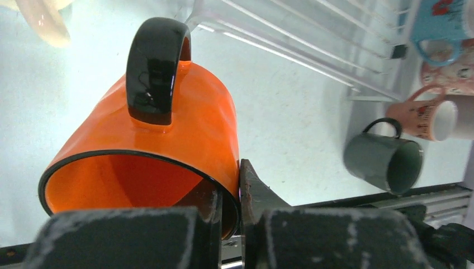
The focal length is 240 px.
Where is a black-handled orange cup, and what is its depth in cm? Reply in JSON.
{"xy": [148, 155], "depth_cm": 8.6}
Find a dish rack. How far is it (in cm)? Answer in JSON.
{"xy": [342, 37], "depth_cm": 38.8}
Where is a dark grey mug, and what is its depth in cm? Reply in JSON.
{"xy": [382, 158], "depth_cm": 36.9}
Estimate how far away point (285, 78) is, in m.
0.360
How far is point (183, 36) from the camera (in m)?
0.083
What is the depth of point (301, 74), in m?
0.370
